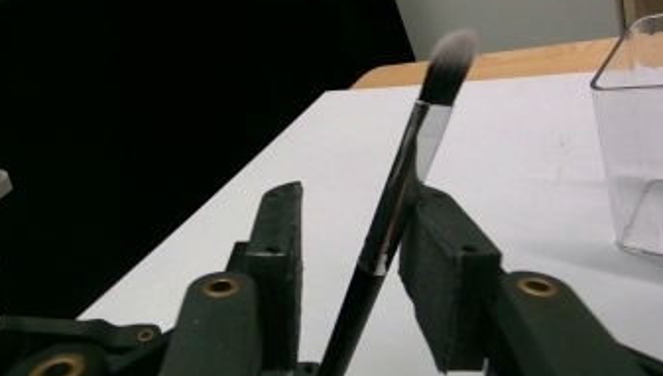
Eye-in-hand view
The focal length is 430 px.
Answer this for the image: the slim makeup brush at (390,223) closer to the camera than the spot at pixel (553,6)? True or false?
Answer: True.
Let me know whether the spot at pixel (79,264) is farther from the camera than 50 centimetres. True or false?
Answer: True.
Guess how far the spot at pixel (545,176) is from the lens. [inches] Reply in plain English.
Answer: The camera is separated from the spot at pixel (545,176) by 11.7 inches.
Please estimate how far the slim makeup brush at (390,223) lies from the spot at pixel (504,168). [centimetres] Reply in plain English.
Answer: distance from the slim makeup brush at (390,223) to the spot at pixel (504,168) is roughly 27.0 centimetres
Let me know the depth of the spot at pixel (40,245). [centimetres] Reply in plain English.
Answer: The spot at pixel (40,245) is at a depth of 102.8 centimetres.
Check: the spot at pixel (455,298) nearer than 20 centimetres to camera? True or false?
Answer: True.
